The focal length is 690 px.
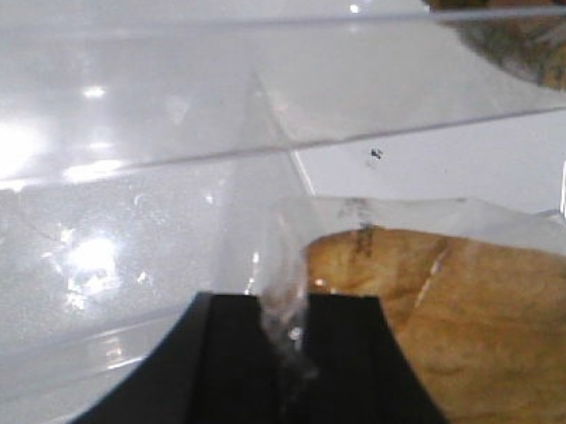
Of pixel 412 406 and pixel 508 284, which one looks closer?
pixel 412 406

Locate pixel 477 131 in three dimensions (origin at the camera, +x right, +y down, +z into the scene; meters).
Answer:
(0.120, -0.050, 0.429)

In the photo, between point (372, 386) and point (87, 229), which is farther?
point (87, 229)

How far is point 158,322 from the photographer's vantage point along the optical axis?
0.965 ft

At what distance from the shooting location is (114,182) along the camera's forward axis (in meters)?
0.317

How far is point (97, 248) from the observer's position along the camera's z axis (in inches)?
11.78

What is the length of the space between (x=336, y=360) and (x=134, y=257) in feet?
0.719

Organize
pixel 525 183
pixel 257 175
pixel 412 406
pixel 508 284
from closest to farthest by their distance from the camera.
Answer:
pixel 412 406, pixel 508 284, pixel 257 175, pixel 525 183

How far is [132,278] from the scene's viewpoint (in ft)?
0.981

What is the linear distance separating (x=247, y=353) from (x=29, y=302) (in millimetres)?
203

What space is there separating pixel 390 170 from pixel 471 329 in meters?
0.231

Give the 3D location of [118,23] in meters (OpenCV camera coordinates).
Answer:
(-0.086, -0.098, 0.361)

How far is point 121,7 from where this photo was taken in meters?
0.366

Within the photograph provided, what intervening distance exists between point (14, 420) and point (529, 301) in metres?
0.187

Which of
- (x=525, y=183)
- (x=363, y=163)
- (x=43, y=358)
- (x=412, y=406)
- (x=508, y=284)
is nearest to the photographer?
(x=412, y=406)

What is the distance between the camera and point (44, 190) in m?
0.303

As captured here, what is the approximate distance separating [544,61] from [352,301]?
79 mm

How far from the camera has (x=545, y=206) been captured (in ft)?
1.375

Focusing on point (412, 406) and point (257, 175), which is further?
point (257, 175)

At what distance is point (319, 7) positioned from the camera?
0.428 metres

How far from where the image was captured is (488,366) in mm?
157

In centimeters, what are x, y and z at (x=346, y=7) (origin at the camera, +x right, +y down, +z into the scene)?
(4.0, -12.9, 43.7)

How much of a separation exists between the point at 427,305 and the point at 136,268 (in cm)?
17.2
